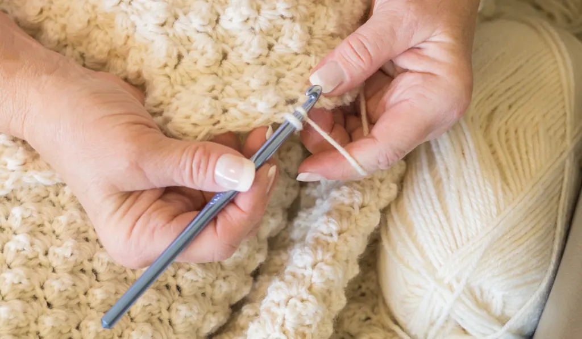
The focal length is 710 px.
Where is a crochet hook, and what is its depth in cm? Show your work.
Position in the image: (204, 216)
Endpoints: (103, 326), (319, 87)
Size in the image = √((319 - 103)² + (326 - 87)²) = 322 px
Physical size ≈ 14.7 cm
Depth = focal length × physical size / size in the image = 710 × 14.7 / 322 = 32.4 cm
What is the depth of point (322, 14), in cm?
36.8
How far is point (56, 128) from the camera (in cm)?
33.7
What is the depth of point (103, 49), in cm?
37.0
